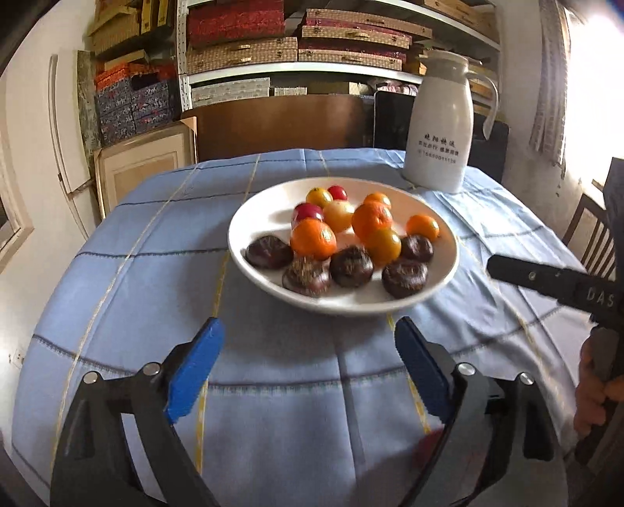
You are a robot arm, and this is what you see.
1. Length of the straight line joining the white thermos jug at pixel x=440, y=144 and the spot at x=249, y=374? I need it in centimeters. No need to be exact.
47 centimeters
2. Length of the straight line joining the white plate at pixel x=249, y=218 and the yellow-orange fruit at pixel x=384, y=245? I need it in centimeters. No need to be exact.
16 centimeters
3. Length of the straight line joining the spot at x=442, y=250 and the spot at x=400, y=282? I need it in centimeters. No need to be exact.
8 centimeters
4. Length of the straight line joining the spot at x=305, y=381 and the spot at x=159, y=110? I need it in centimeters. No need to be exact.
139 centimeters
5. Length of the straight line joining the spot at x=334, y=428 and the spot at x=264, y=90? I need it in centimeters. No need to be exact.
126 centimeters
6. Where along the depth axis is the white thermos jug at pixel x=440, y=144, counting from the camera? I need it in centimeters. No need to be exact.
37 centimeters
